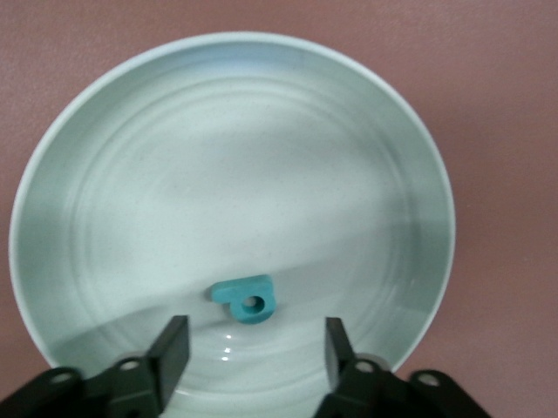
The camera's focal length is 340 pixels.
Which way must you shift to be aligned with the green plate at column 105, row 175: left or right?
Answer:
left
